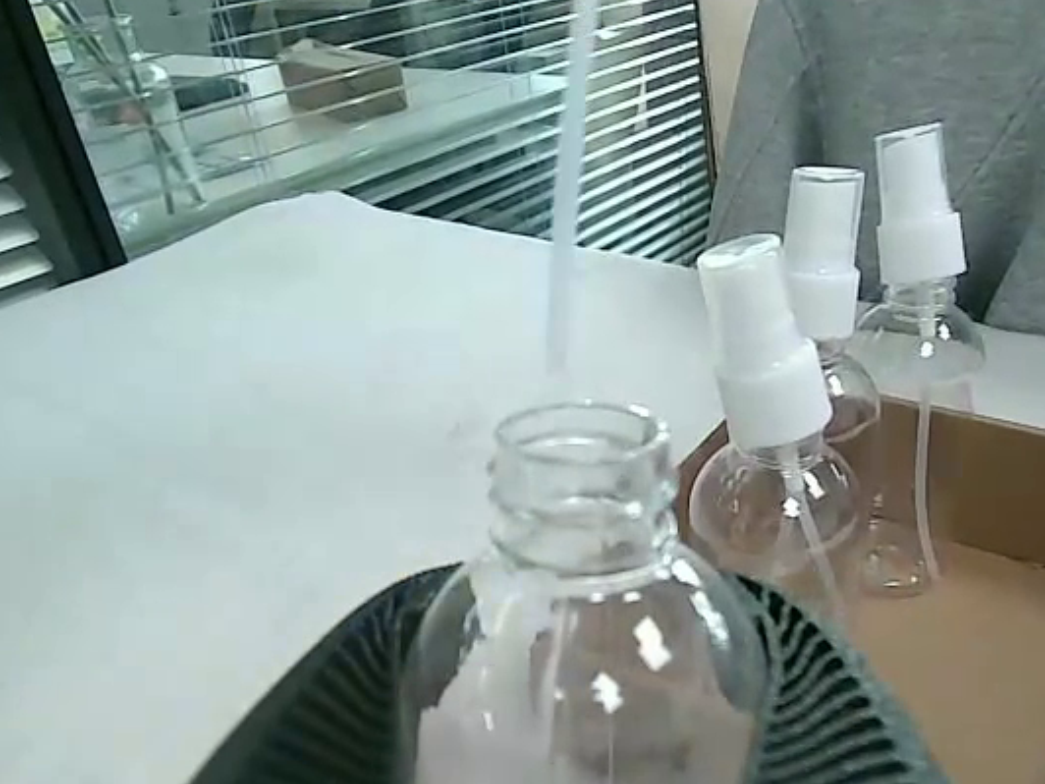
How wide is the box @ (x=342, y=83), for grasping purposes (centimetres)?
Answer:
approximately 7 centimetres
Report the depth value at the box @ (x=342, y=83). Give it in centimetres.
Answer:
approximately 89 centimetres
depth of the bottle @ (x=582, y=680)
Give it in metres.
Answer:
approximately 0.10 metres
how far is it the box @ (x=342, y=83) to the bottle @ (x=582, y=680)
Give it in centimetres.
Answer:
approximately 92 centimetres
